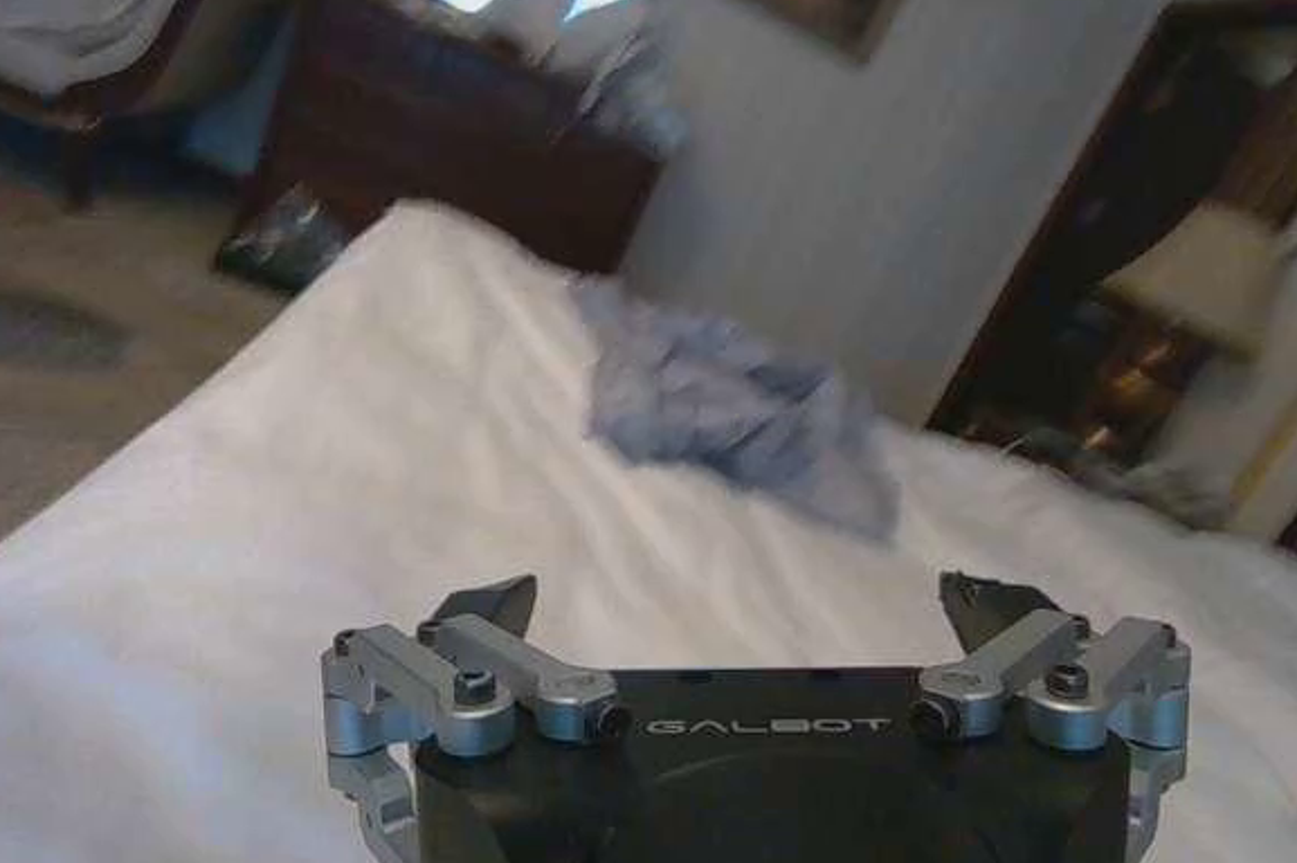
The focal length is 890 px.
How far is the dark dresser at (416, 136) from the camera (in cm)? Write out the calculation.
Real size: about 113.3 cm
Endpoints: (279, 95), (641, 204)
Apparent size = sqrt((641 - 279)^2 + (204 - 95)^2) = 378 px
Distance from the camera = focal length * real size / apparent size = 890 * 113.3 / 378 = 266.8 cm
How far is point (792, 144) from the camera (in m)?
3.415
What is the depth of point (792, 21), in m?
3.253
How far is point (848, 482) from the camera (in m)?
1.060
